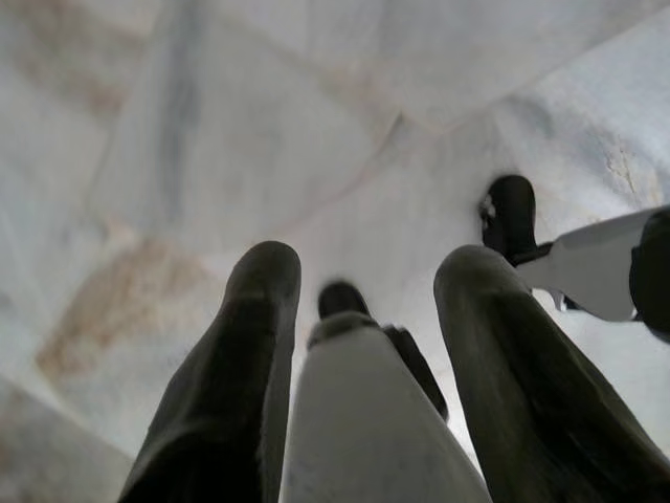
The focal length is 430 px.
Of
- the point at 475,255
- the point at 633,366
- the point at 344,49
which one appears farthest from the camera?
the point at 633,366

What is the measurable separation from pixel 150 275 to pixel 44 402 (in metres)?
0.251

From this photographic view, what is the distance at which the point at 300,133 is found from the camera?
587mm

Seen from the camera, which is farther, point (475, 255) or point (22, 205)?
point (22, 205)

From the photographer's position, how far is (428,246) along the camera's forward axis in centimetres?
61.6

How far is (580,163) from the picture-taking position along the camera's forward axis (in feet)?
1.998

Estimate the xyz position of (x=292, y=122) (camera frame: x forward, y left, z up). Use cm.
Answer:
(58.5, 6.3, 17.5)

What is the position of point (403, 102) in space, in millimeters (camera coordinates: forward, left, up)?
(585, -89, 202)

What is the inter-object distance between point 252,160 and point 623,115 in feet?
1.728

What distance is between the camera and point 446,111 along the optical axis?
0.590 meters

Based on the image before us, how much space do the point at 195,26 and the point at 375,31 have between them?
0.239 meters

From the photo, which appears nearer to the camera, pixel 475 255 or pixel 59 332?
pixel 475 255

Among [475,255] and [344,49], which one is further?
[344,49]

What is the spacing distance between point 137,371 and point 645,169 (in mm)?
796

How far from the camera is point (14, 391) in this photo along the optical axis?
0.618 metres

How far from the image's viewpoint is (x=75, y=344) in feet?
2.010

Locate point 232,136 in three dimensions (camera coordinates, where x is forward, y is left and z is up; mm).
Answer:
(585, 145, 155)

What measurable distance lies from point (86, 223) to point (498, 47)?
0.619 metres

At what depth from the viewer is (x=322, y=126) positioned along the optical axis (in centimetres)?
58.7

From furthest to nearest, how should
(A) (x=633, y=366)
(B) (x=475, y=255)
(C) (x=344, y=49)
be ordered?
(A) (x=633, y=366)
(C) (x=344, y=49)
(B) (x=475, y=255)

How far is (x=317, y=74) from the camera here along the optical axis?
577mm

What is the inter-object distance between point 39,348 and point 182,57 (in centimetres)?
45.9

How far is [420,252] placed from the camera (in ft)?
2.022
